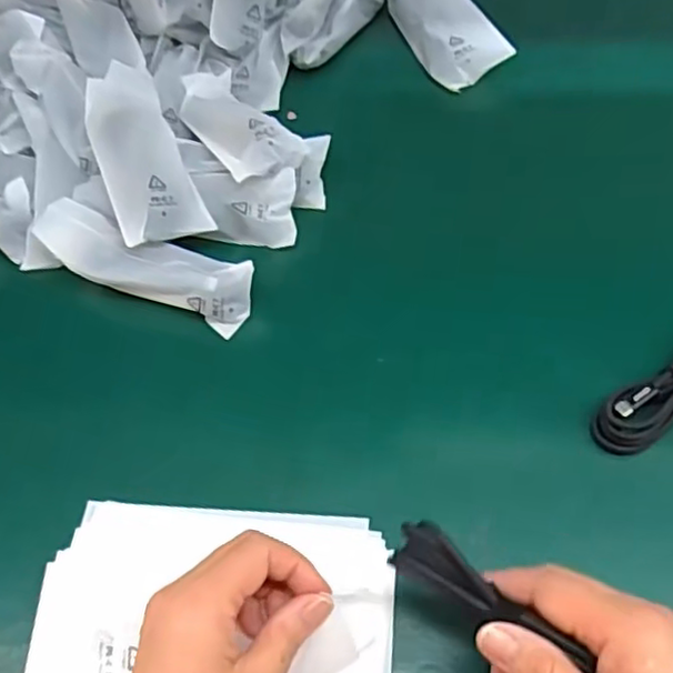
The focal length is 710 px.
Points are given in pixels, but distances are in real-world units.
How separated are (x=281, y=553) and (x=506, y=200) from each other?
13.36 inches

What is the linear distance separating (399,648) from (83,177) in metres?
0.386

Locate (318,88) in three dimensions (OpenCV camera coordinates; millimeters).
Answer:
(-15, -204, 581)

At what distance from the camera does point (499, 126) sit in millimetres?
555

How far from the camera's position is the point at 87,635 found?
0.357m

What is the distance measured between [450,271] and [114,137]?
26.3cm

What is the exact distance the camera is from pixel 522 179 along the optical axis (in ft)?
1.793

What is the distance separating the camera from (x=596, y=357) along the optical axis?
0.544 m

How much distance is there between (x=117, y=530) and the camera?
0.391 meters

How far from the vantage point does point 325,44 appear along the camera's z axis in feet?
1.863

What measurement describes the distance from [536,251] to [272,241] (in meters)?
0.205

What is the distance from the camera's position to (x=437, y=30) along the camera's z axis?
56.1 cm

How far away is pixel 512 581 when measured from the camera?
0.307m

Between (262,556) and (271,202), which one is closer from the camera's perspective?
(262,556)

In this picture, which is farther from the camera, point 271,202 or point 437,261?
point 437,261

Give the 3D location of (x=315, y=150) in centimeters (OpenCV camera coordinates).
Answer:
(-1.4, -12.9, 49.1)

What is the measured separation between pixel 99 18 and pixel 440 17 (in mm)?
264

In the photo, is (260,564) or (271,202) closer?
(260,564)

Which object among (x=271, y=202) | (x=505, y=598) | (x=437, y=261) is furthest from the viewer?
(x=437, y=261)

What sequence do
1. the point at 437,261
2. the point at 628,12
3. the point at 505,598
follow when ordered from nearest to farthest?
the point at 505,598
the point at 437,261
the point at 628,12

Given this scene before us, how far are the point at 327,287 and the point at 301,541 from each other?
20.4 cm

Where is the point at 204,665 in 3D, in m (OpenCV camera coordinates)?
(-0.053, 0.133, 0.286)

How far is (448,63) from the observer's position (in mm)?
553
